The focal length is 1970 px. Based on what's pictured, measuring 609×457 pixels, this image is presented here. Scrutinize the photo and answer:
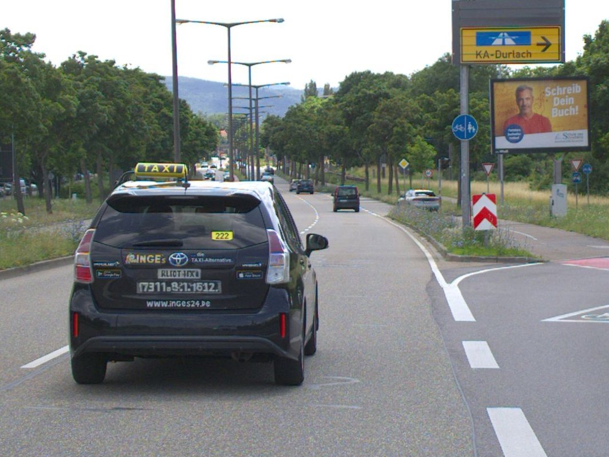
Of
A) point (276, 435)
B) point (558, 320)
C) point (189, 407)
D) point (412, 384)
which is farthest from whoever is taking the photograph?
point (558, 320)

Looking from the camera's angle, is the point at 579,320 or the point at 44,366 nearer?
the point at 44,366

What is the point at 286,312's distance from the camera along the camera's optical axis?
1354 centimetres

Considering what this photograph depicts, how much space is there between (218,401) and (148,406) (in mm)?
630

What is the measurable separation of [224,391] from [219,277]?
1118 mm

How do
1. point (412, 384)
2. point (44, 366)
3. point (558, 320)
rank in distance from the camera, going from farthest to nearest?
point (558, 320), point (44, 366), point (412, 384)

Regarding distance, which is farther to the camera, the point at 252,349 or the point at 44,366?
the point at 44,366

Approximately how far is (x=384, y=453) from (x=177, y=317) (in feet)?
9.53

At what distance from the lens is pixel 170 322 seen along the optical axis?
44.3ft

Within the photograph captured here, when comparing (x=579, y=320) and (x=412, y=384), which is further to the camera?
(x=579, y=320)

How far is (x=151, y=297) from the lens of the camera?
1356 centimetres

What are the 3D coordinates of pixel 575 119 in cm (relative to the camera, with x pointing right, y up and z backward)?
(1018, 407, -7352)

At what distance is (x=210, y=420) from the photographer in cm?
1252

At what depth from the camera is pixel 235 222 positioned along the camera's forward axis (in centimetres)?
1359

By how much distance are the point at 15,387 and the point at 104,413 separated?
1.73 m

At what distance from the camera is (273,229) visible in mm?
13705

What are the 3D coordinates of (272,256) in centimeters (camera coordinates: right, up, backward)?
(-22, -19, -1353)

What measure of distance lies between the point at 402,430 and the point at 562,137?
6233 cm

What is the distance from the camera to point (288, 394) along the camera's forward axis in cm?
1406

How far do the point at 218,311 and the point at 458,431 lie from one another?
7.51ft

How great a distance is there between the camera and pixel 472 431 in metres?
12.0

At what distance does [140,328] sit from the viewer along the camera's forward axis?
13528 millimetres

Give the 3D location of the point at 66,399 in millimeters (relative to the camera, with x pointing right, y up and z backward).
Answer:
(-1650, -1185, -13711)
